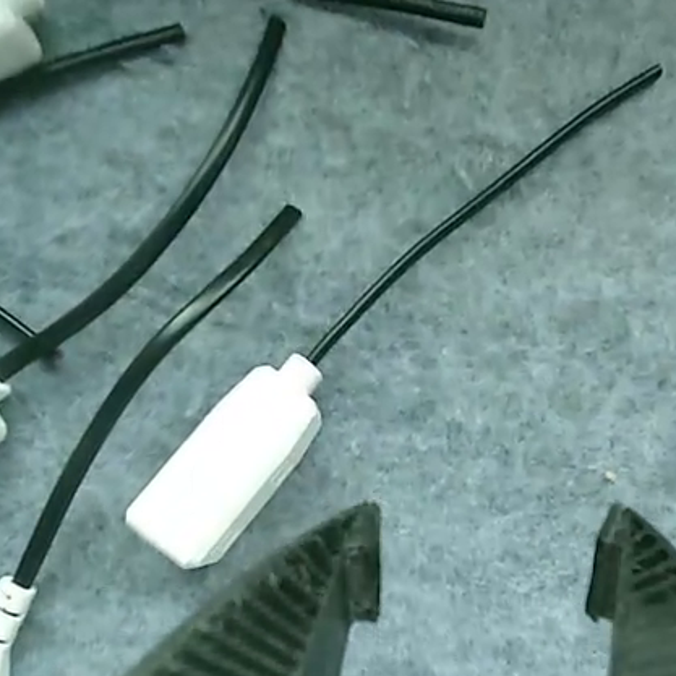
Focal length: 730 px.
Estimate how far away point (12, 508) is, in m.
0.20
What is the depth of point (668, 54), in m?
0.22
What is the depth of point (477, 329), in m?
0.20
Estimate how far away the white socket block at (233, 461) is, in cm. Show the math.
Real span ≈ 5.7 cm
Edges: (159, 550), (314, 367)
Span in the image = √((314 − 159)² + (550 − 367)²) = 240 px
Depth = focal length × real span ÷ span in the image = 730 × 5.7 ÷ 240 = 17.3 cm
